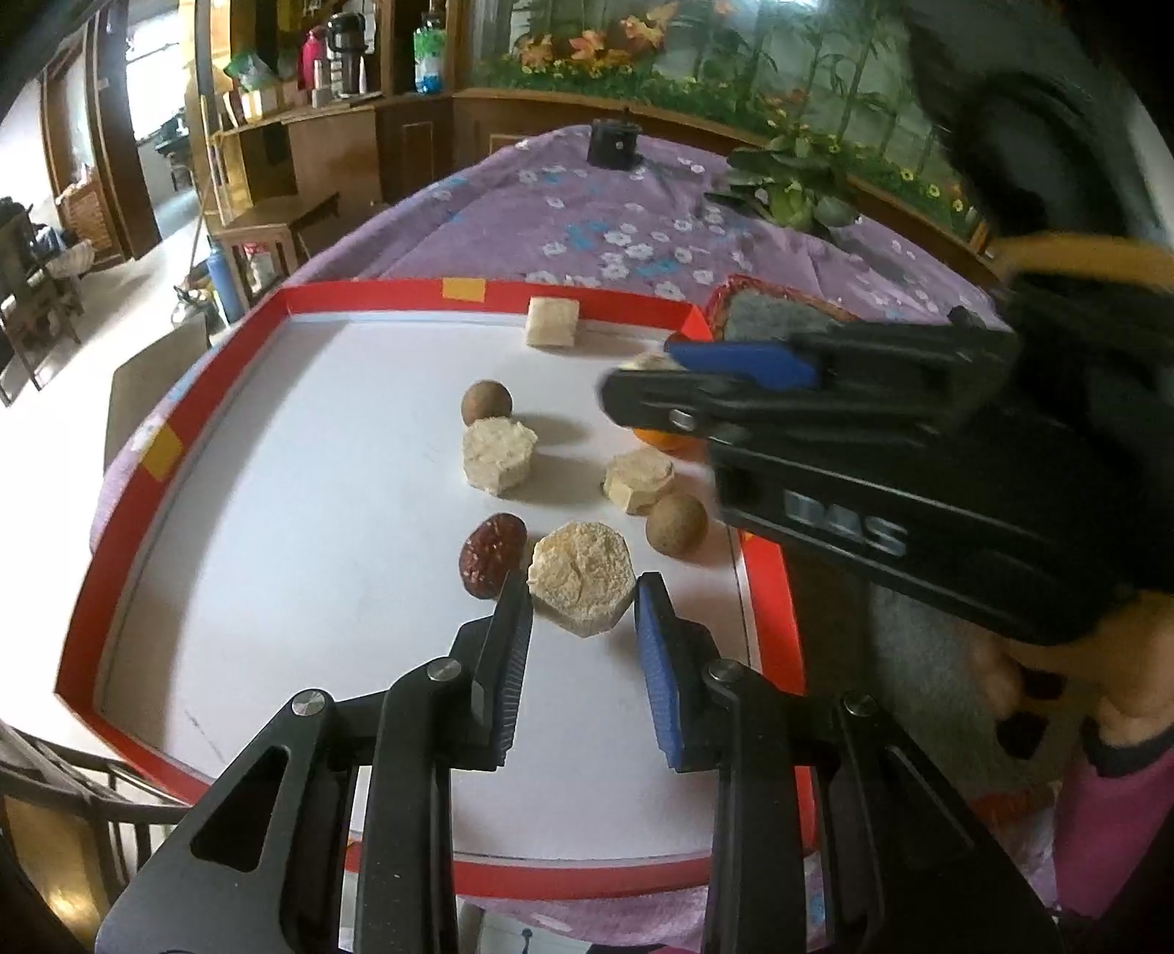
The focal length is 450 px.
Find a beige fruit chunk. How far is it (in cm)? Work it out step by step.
Pixel: (580, 568)
Opposite edges: (549, 535), (622, 614)
Span in pixels = √((622 - 549)² + (614 - 535)²) = 108 px
Actual span ≈ 2.8 cm
Depth = focal length × actual span / span in pixels = 450 × 2.8 / 108 = 11.7 cm
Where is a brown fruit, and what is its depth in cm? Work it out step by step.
Pixel: (491, 551)
Opposite edges: (466, 588), (520, 518)
Span in pixels = √((520 - 466)² + (588 - 518)²) = 88 px
Actual span ≈ 2.9 cm
Depth = focal length × actual span / span in pixels = 450 × 2.9 / 88 = 14.8 cm
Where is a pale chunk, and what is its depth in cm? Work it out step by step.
Pixel: (495, 445)
Opposite edges: (486, 491), (505, 417)
Span in pixels = √((505 - 486)² + (491 - 417)²) = 76 px
Actual span ≈ 2.9 cm
Depth = focal length × actual span / span in pixels = 450 × 2.9 / 76 = 17.2 cm
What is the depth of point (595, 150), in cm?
45.8
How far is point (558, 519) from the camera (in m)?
0.168
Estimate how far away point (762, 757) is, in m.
0.056
